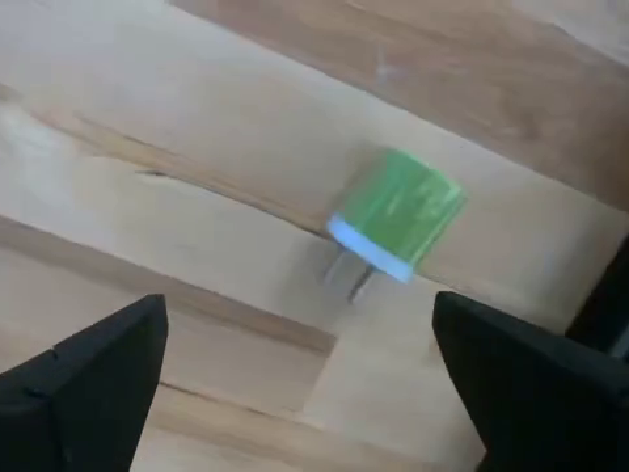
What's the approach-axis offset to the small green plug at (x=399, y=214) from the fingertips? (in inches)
about 1.5 in
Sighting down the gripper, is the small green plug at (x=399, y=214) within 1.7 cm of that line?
no
